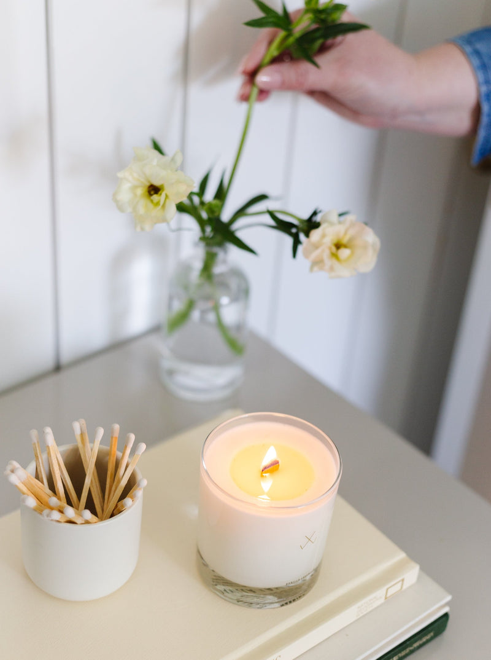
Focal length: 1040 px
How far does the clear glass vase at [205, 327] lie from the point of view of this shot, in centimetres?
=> It's roughly 81.6 centimetres from the lens.
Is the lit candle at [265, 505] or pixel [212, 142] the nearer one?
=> The lit candle at [265, 505] is nearer.
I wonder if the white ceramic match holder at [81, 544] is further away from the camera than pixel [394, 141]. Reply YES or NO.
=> NO
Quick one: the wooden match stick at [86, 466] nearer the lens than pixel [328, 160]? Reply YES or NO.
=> YES
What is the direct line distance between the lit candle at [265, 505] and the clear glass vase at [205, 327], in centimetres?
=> I'd say 26.8 centimetres.
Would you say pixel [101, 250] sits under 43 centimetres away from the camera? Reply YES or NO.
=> NO
